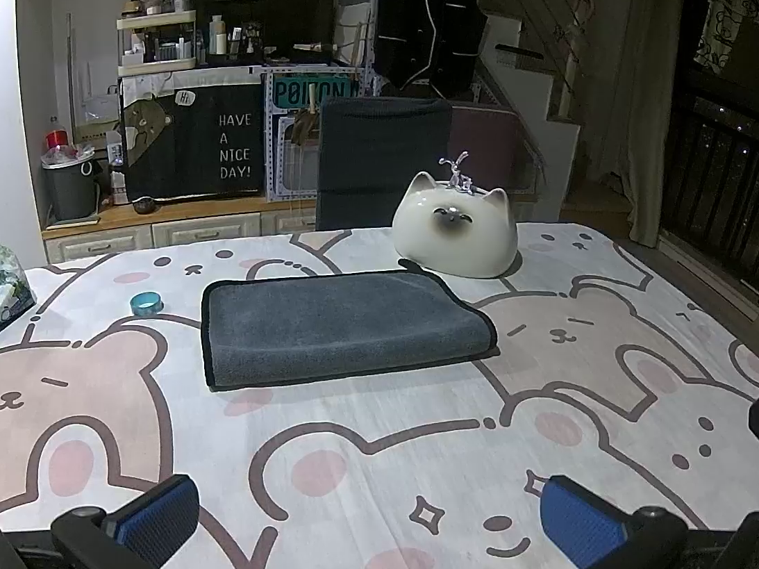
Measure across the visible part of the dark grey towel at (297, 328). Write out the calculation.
Real span ≈ 30.1 cm
Edge pixels: (202, 338), (475, 310)
Apparent span = √((475 - 202)² + (338 - 310)²) = 274 px
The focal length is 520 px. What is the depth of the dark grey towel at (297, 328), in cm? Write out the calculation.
Distance = focal length · real span / apparent span = 520 · 30.1 / 274 = 57.1 cm
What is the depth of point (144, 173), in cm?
201.4
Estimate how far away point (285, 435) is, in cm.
44.2
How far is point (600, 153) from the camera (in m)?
2.859
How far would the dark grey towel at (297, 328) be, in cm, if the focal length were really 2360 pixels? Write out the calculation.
Distance = focal length · real span / apparent span = 2360 · 30.1 / 274 = 259.3 cm
